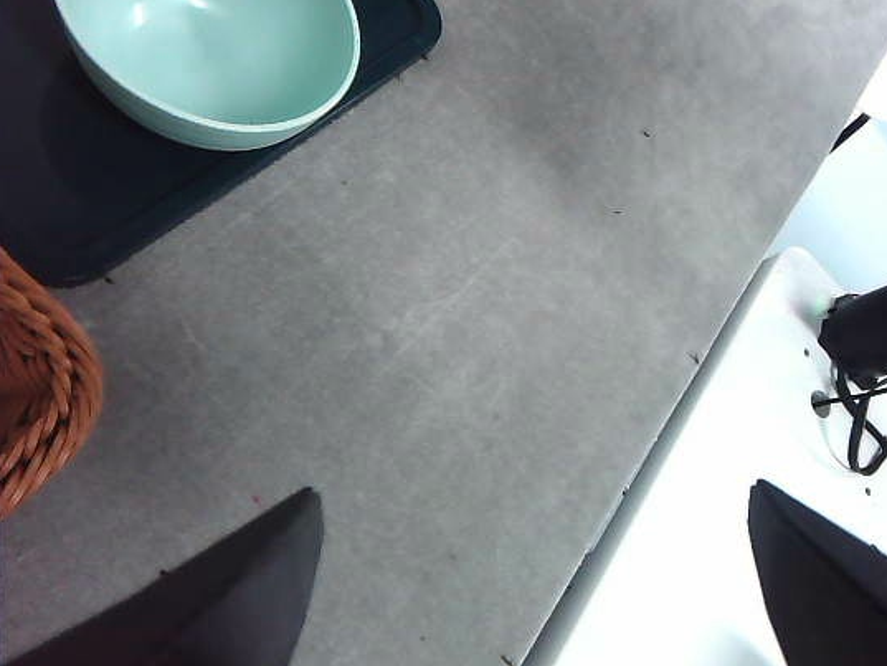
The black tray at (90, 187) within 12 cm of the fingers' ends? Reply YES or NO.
NO.
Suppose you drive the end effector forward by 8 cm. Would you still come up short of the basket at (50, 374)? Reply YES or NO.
YES.
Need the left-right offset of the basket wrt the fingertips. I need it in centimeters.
15.9 cm to the left.
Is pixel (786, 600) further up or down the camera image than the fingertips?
Down.
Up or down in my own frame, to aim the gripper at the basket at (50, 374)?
Down.
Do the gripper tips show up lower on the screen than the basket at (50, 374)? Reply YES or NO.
YES.
